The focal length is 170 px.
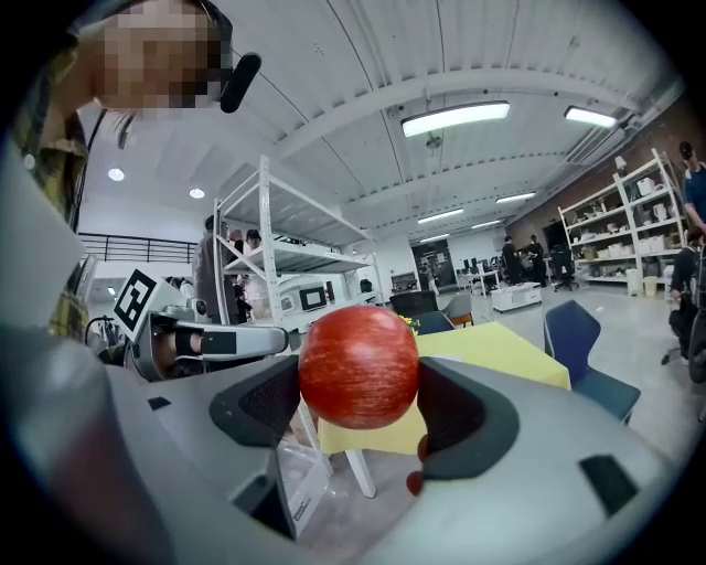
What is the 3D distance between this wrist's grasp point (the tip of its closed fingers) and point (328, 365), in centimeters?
3.8

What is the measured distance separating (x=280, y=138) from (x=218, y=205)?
117.3 cm

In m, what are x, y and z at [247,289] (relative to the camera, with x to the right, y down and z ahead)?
(-1.349, 0.159, 1.824)

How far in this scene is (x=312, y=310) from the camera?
1.143 metres

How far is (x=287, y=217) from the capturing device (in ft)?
4.521

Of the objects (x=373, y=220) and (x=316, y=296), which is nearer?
(x=316, y=296)

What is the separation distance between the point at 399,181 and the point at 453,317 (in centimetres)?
256.1

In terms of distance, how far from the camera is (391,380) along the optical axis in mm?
69

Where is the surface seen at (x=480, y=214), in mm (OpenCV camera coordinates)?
(3813, -1930, 4298)

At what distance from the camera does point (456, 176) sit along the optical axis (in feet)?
8.496

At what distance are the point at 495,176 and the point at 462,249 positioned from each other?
96.29 inches

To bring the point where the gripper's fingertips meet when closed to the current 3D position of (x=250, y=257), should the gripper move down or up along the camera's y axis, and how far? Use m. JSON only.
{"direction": "up", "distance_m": 0.168}

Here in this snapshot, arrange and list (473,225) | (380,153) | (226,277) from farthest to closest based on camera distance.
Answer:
(473,225)
(380,153)
(226,277)

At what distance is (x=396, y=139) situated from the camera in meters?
1.819

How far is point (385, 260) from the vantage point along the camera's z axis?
17.735ft

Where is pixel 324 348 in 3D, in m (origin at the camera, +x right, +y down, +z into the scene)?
(-0.016, 0.034, 0.075)

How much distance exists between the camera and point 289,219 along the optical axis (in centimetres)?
140.8

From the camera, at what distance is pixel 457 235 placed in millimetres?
4686

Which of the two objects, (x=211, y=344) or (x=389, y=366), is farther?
(x=211, y=344)

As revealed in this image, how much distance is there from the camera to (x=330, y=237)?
7.185ft

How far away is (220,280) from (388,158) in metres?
2.625

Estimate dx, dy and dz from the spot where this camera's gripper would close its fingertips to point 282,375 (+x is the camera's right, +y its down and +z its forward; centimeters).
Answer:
(-2.8, -0.6, -3.9)

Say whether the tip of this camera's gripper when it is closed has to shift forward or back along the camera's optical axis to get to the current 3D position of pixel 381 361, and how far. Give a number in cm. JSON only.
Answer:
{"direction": "back", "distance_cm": 3.6}

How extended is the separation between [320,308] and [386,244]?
449.7 centimetres

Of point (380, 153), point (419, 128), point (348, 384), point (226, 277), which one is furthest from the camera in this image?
point (380, 153)

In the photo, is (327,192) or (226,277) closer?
(226,277)

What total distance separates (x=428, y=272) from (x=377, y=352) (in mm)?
5541
